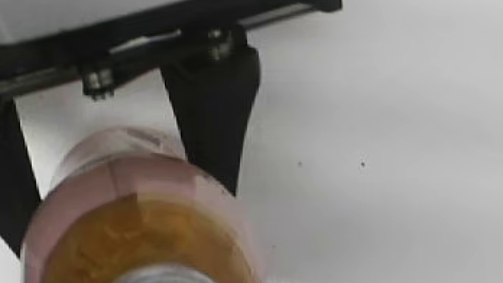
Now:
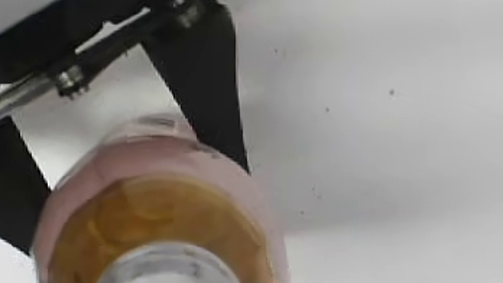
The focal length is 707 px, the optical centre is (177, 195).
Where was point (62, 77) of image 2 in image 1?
[92, 77]
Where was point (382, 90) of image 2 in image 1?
[362, 157]
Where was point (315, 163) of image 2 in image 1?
[285, 211]
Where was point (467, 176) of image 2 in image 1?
[420, 257]
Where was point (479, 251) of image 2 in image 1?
out of view
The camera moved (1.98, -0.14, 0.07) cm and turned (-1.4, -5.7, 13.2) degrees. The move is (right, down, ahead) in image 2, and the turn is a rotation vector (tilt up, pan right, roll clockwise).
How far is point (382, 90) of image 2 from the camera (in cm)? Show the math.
Same point in image 1: (362, 157)
Lens distortion: small
With the camera's turn undone = (362, 157) rotated by (1.4, 5.7, -13.2) degrees = (423, 87)
Disparity in x = 423 - 382 = 41 px
Pixels from centre = 423 - 177 = 246 px
Depth = (focal length * move right - pixels from centre * move ahead) / disparity = (707 * 1.98 - 246 * 0.07) / 41 = (1399.86 - 17.22) / 41 = 1382.64 / 41 = 33.7 cm
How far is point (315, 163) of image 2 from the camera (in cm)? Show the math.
Same point in image 1: (285, 211)
Lens distortion: small
With the camera's turn undone = (285, 211) rotated by (1.4, 5.7, -13.2) degrees = (357, 160)
Disparity in x = 357 - 315 = 42 px
Pixels from centre = 357 - 177 = 180 px
Depth = (focal length * move right - pixels from centre * move ahead) / disparity = (707 * 1.98 - 180 * 0.07) / 42 = (1399.86 - 12.6) / 42 = 1387.26 / 42 = 33.0 cm
